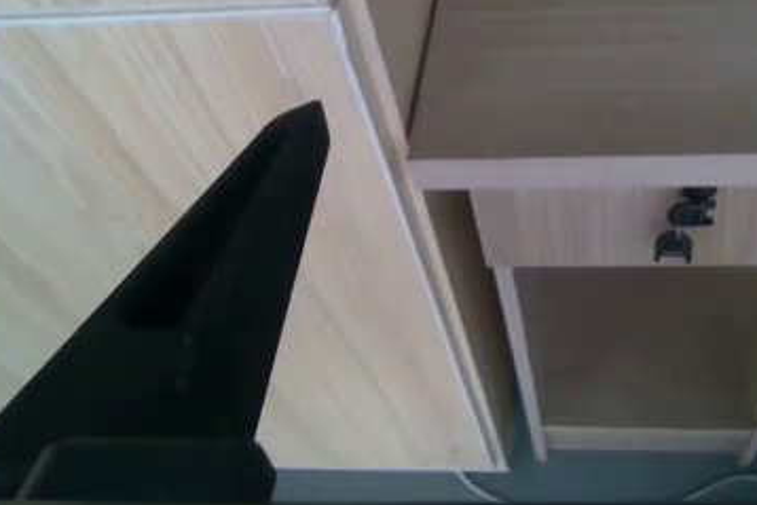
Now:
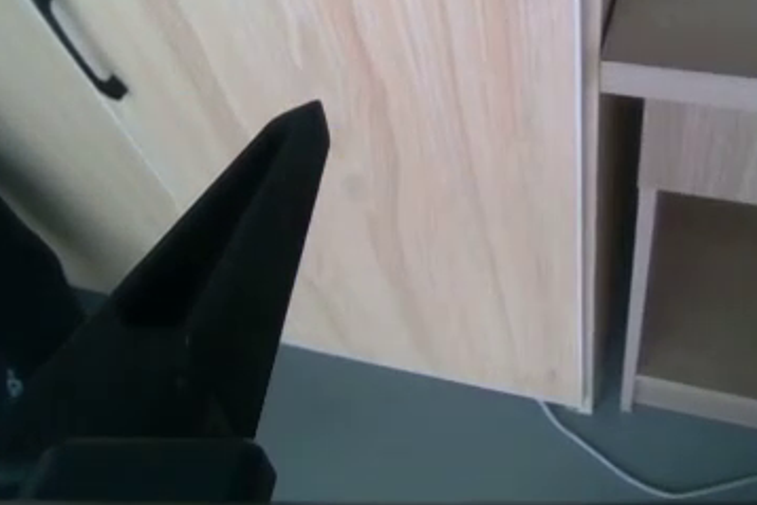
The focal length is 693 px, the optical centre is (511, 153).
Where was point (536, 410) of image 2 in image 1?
[450, 480]
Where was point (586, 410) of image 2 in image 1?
[502, 469]
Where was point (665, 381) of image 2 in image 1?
[573, 427]
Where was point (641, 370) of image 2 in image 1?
[547, 422]
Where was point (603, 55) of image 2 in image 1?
[411, 153]
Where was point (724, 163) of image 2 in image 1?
[568, 235]
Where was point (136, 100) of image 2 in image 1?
out of view
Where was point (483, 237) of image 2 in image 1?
[341, 339]
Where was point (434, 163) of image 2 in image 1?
hidden
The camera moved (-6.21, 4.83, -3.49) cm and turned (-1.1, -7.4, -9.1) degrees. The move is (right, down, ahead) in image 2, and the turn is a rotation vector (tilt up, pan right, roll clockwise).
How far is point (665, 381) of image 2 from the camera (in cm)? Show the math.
Match in image 1: (573, 427)
Lens distortion: small
Without the rotation = (573, 427) rotated by (1.1, 7.4, 9.1) degrees = (620, 430)
Parallax in y = 430 − 381 = 49 px
Pixels from centre = 430 − 153 = 277 px
Depth = (focal length × move down − pixels from centre × move ahead) / parallax = (693 × 4.83 − 277 × (-3.49)) / 49 = (3347.19 − (-966.73)) / 49 = 4313.92 / 49 = 88.0 cm
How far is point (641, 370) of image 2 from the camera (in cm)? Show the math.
Match in image 1: (547, 422)
Lens distortion: small
Without the rotation = (547, 422) rotated by (1.1, 7.4, 9.1) degrees = (594, 419)
Parallax in y = 419 − 370 = 49 px
Pixels from centre = 419 − 153 = 266 px
Depth = (focal length × move down − pixels from centre × move ahead) / parallax = (693 × 4.83 − 266 × (-3.49)) / 49 = (3347.19 − (-928.34)) / 49 = 4275.53 / 49 = 87.3 cm
